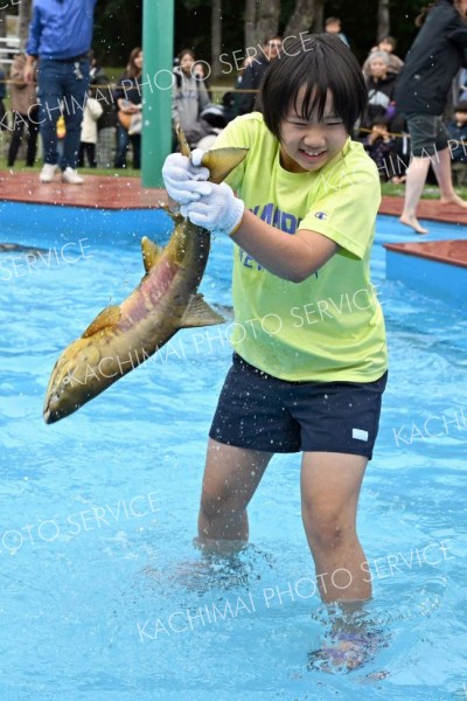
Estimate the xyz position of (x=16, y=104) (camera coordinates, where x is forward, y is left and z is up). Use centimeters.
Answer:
(1748, 324, 367)

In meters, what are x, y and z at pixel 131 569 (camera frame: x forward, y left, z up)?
(4.01, 0.35, -0.75)

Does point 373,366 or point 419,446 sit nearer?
point 373,366

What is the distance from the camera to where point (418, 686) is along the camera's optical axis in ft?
10.9

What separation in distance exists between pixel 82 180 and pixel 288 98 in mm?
9499

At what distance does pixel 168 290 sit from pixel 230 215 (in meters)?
0.35

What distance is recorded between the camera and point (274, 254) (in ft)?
9.10

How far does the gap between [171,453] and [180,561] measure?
1.38 meters

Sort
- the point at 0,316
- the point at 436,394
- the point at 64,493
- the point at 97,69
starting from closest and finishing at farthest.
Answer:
the point at 64,493
the point at 436,394
the point at 0,316
the point at 97,69

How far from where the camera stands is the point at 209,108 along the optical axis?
16047mm

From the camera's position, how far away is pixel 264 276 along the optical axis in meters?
3.23

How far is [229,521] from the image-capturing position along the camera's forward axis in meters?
3.62

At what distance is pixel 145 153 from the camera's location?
12.2 meters

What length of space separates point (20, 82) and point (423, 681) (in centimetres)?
1491

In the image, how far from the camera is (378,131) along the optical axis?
14.9 meters

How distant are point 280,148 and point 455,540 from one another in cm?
188

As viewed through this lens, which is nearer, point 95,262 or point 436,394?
point 436,394

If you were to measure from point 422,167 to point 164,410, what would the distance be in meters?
4.50

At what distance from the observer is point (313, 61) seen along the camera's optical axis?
2857 mm

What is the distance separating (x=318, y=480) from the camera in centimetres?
309

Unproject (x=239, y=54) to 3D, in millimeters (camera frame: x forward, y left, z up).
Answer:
(35562, -195, 9001)

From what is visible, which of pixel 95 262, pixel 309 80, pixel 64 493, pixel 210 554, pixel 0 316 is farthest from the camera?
pixel 95 262

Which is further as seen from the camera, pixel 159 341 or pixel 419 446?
pixel 419 446
